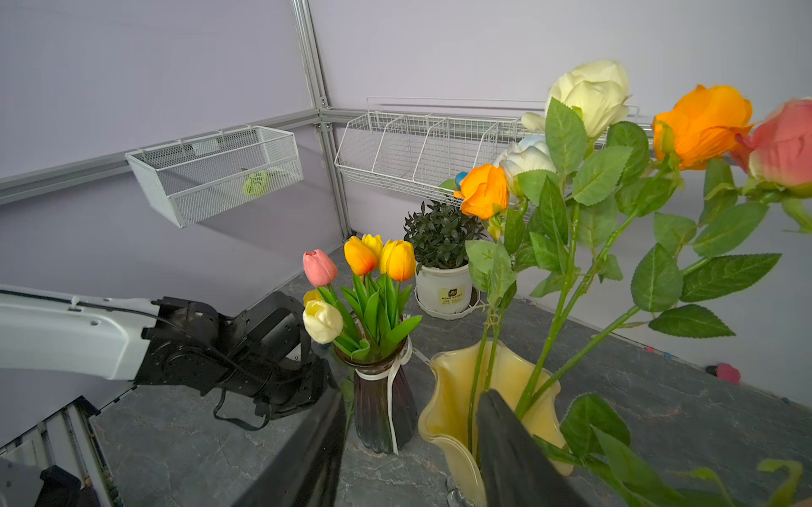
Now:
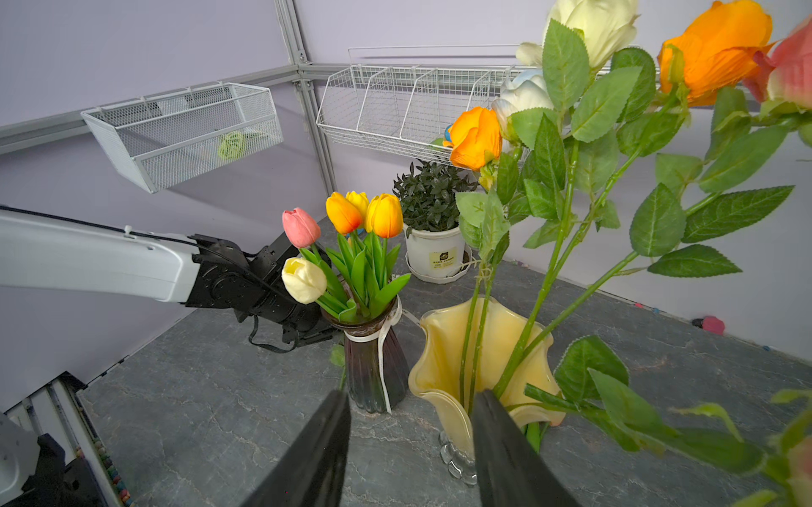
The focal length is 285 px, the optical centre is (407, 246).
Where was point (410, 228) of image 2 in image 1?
[420, 265]
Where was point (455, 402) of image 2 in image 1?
[464, 448]
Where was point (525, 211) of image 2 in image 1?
[531, 261]
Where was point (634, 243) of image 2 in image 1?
[635, 297]
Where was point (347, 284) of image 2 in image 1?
[360, 321]
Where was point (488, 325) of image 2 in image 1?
[496, 368]
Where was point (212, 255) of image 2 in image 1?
moved
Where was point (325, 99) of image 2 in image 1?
[343, 141]
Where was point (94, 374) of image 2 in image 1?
[107, 400]
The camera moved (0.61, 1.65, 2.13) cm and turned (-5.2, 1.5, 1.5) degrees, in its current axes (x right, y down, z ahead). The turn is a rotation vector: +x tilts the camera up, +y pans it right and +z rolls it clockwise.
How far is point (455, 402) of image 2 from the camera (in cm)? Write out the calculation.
In image 1: (464, 448)
Lens distortion: small, but non-square pixels can throw off triangulation
Depth ≈ 25.6 cm
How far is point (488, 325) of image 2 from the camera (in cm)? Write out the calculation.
In image 1: (496, 368)
Lens distortion: small, but non-square pixels can throw off triangulation
Depth ≈ 33.4 cm
